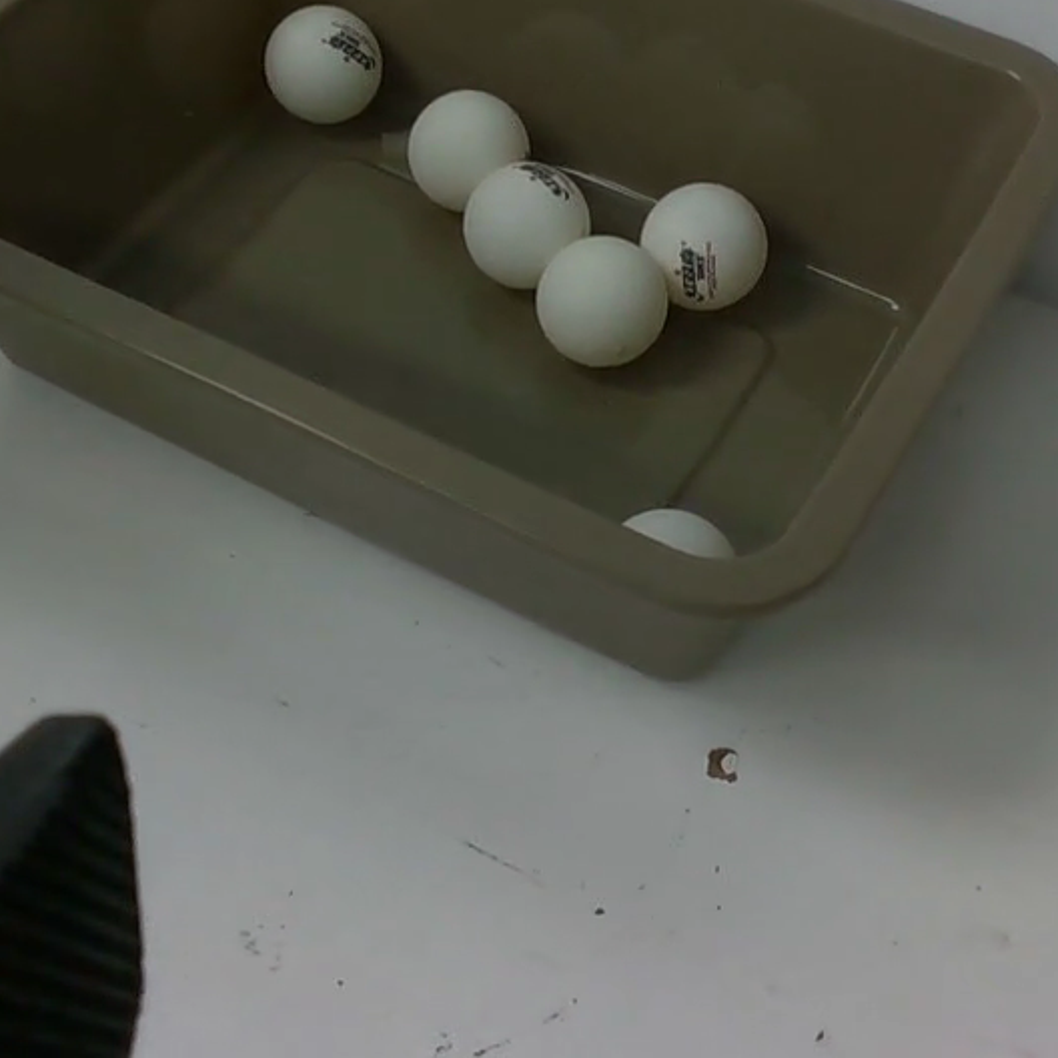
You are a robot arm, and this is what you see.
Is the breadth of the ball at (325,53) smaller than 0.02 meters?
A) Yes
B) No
B)
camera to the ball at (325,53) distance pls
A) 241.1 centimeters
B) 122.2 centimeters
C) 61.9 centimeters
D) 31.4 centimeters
C)
